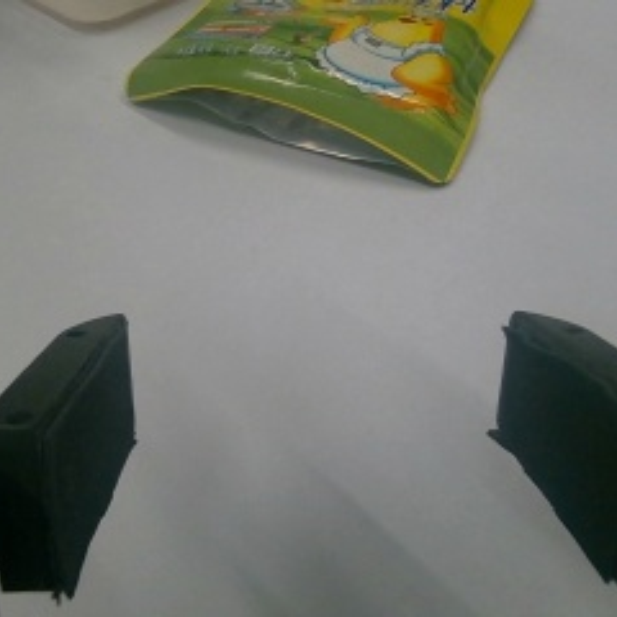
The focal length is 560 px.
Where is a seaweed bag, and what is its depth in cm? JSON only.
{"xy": [350, 75], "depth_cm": 21.6}
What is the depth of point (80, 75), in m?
0.265
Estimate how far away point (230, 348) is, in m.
0.164
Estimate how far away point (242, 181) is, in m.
0.212
